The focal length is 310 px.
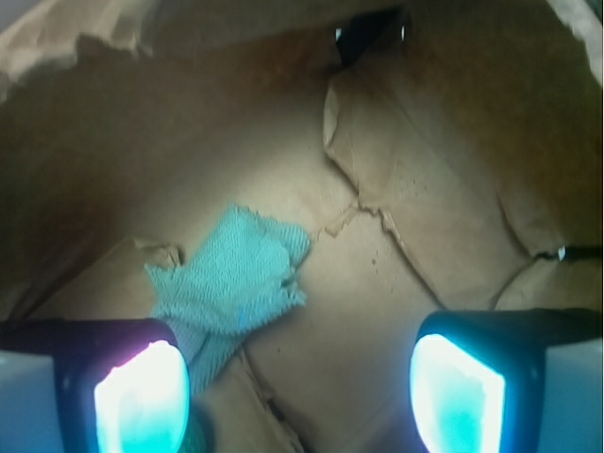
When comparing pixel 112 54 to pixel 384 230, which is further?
pixel 384 230

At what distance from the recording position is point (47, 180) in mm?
134

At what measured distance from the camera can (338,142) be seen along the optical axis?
0.577ft

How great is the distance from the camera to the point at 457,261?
0.557ft

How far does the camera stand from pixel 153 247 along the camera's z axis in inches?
6.88

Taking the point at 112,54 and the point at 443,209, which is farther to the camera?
the point at 443,209

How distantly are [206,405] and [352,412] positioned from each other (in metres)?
0.075

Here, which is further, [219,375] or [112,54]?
[219,375]

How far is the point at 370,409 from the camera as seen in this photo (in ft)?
0.505

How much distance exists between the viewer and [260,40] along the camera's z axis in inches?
5.79

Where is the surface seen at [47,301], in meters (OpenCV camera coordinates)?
(-0.139, 0.041, 0.172)

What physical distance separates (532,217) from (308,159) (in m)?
0.130

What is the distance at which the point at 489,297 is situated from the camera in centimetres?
16.4

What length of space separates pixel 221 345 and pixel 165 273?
48 mm

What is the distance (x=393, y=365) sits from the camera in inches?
6.24

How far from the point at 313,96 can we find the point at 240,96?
0.048m

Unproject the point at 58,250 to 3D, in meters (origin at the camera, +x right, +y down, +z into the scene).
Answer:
(-0.126, 0.011, 0.164)

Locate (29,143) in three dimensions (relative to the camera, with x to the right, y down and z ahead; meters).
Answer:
(-0.104, -0.035, 0.117)

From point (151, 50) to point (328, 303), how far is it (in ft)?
0.472

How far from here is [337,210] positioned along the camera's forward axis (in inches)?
7.16

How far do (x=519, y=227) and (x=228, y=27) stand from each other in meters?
0.181
